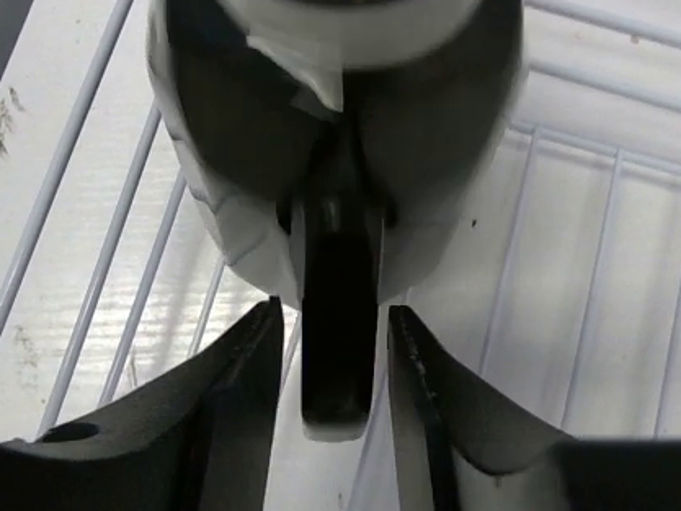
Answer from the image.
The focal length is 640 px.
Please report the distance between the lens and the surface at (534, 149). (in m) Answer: Maybe 0.237 m.
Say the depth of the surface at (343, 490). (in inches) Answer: Approximately 8.7 in.
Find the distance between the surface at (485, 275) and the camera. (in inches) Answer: 9.1 in.
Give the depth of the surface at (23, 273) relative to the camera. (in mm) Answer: Its depth is about 232 mm.
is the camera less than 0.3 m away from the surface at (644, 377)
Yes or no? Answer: Yes
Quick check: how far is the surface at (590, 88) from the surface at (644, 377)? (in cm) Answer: Around 11.0 cm.
